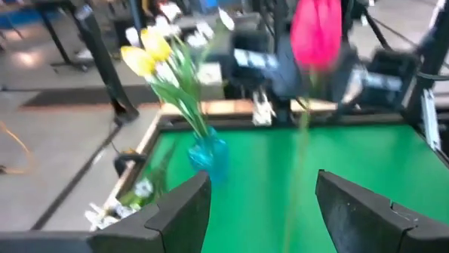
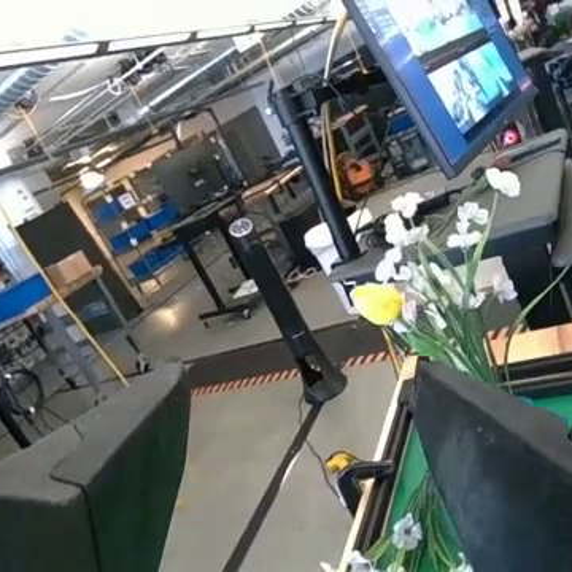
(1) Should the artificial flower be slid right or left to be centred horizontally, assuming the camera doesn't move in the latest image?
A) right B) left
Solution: B
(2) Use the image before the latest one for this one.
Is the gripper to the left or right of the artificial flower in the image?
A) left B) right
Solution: B
